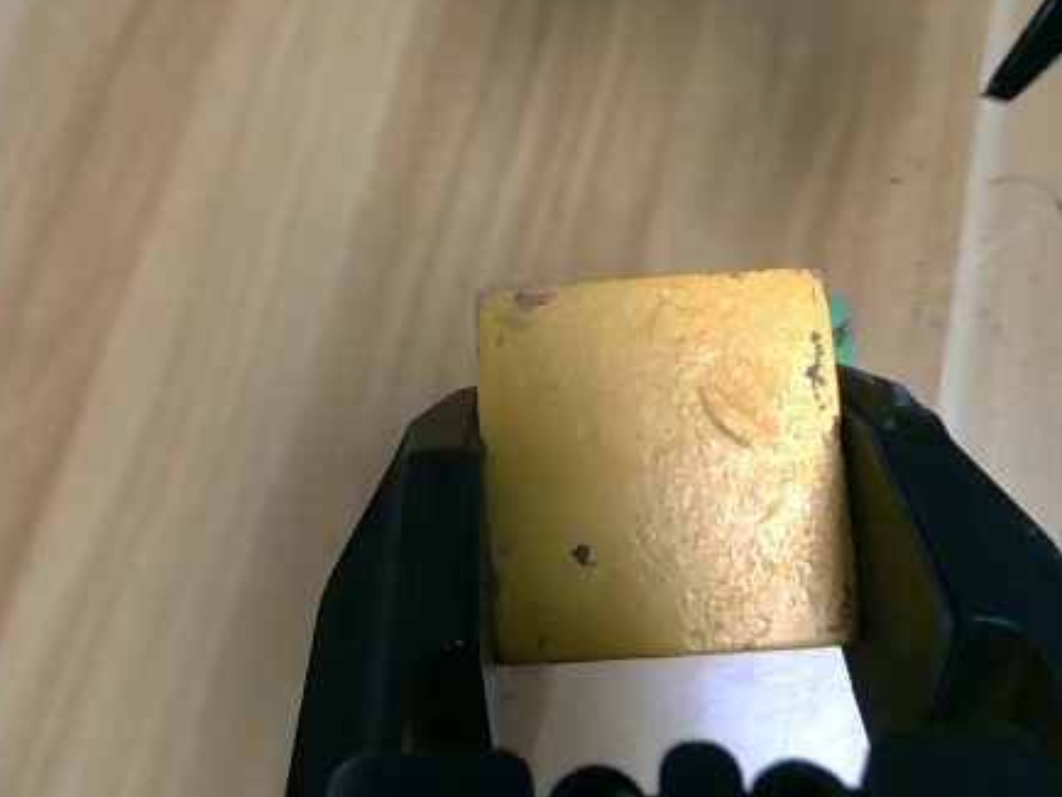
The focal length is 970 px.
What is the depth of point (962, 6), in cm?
27.4
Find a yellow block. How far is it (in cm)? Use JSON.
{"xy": [669, 514], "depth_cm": 10.3}
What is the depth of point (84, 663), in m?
0.245
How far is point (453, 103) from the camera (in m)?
0.278
